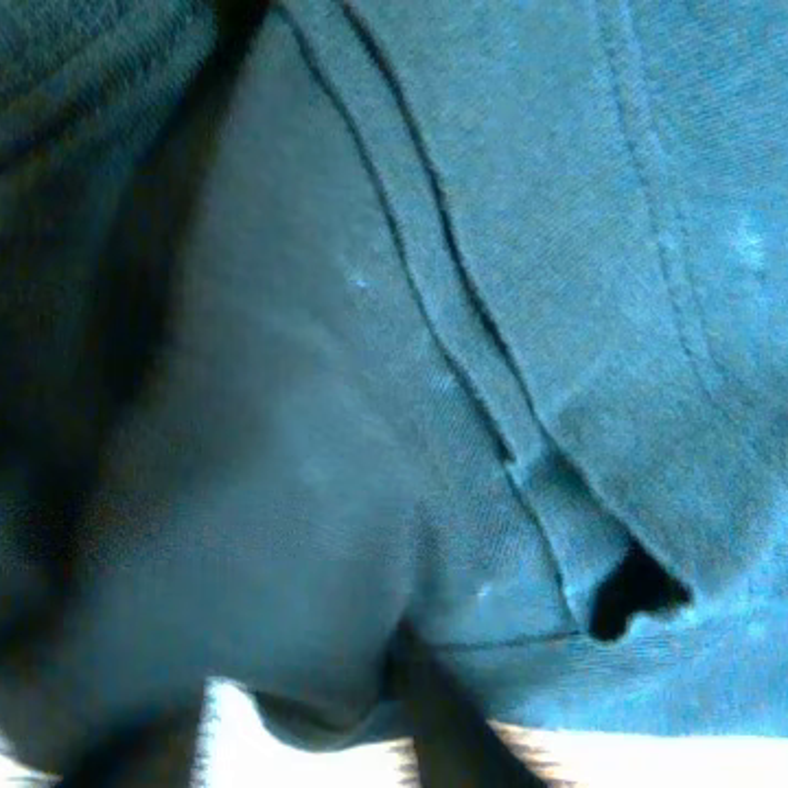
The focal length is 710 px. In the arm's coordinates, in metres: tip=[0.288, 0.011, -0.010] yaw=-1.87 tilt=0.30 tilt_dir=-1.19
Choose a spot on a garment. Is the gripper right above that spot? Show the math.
Garment: pixel (594, 309)
Spot straight below the gripper: (297, 629)
Gap right in the picture ≈ 0.043 m
Gap up in the picture ≈ 0.044 m
Picture right, in the arm's axes = (cos(yaw), sin(yaw)) = (cos(-1.87), sin(-1.87)) = (-0.295, -0.956)
Picture up, in the arm's axes = (-sin(yaw), cos(yaw)) = (0.956, -0.295)
Move = gap right × picture right + gap up × picture up = 0.043 × (-0.295, -0.956) + 0.044 × (0.956, -0.295) = (0.029, -0.054) m
Goal = tip + move = (0.288, 0.011) + (0.029, -0.054) = (0.317, -0.043) m
Distance to move = √(0.029² + (-0.054)²) = 0.061 m
Lined up (within 0.02 m)? 0.061 ≥ 0.02, so no
